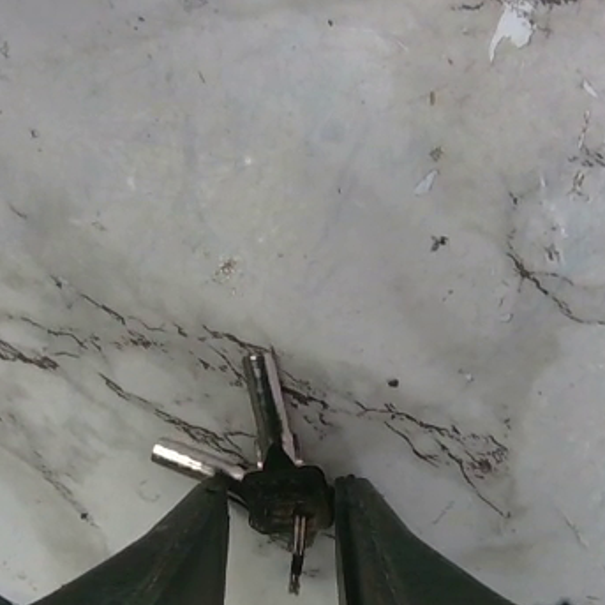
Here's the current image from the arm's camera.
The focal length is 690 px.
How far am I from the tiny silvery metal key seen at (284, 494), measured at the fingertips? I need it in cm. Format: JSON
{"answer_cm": 0.4}

